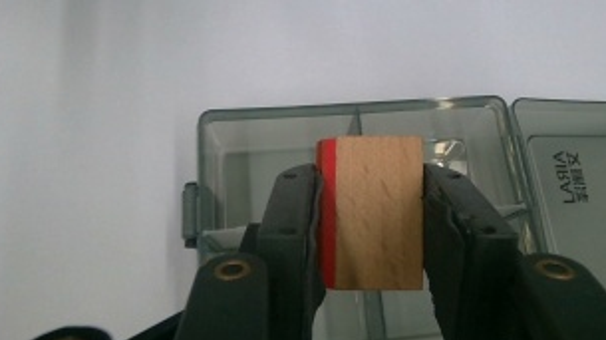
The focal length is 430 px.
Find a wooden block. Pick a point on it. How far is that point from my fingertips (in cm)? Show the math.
Where the fingertips would meet: pixel (365, 196), depth ~ 11.2 cm
Wooden block: pixel (370, 166), depth ~ 8.7 cm
Forward = object depth - fingertip depth = 8.7 - 11.2 = -2.5 cm
Right of the fingertips ~ -0.1 cm
Down from the fingertips ~ -0.7 cm
Total distance = sqrt(forward**2 + right**2 + down**2) = sqrt((-2.5)**2 + (-0.1)**2 + (-0.7)**2) = 2.6 cm
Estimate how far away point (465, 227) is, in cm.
6.8
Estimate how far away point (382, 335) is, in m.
0.15
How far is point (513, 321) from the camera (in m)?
0.07
